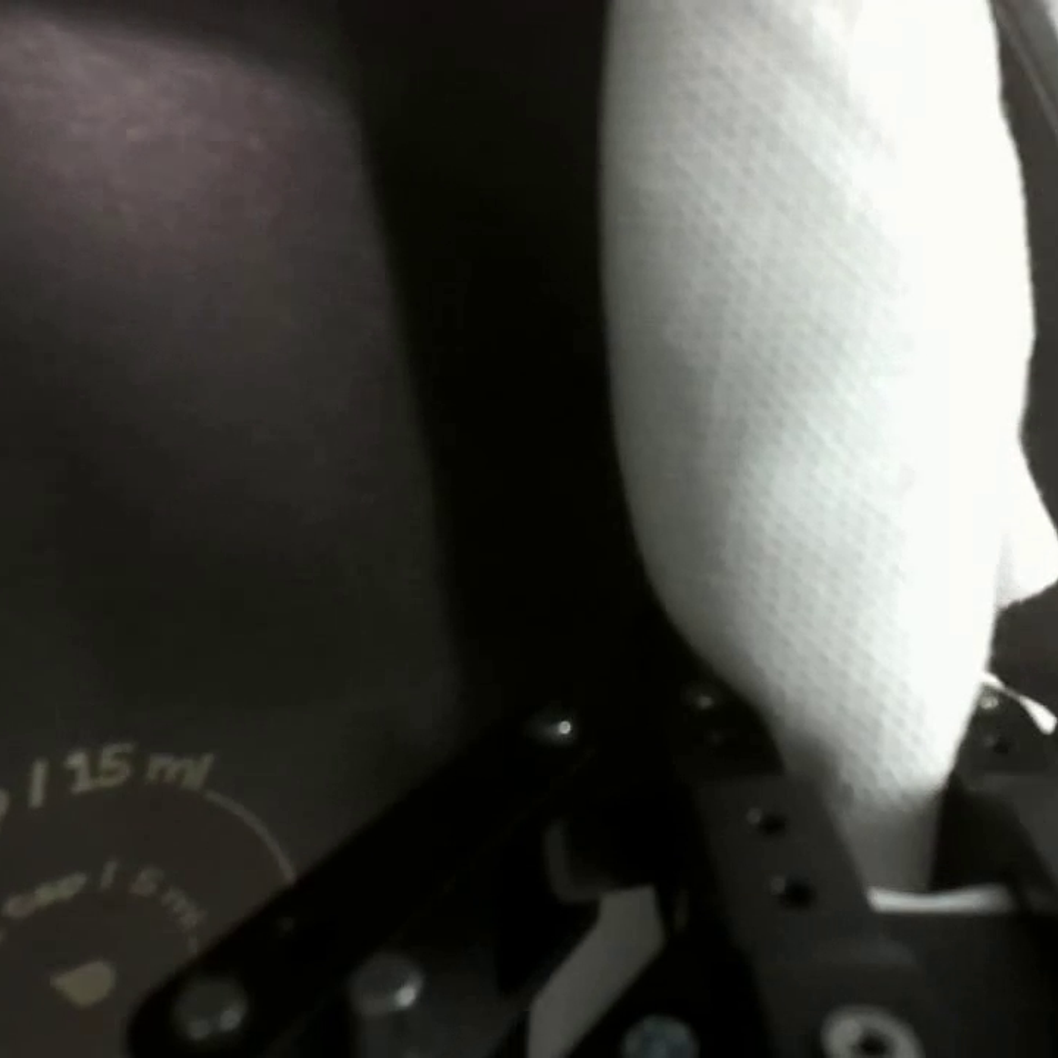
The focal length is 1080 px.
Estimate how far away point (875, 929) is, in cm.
8.5
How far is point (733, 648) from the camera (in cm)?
12.5
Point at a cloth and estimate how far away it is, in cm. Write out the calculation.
Location: (810, 368)
Endpoints: (621, 460), (1022, 417)
Apparent size = sqrt((1022 - 621)**2 + (460 - 417)**2) = 403 px
Real size ~ 4.7 cm
Distance from the camera = focal length * real size / apparent size = 1080 * 4.7 / 403 = 12.6 cm
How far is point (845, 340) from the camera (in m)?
0.12
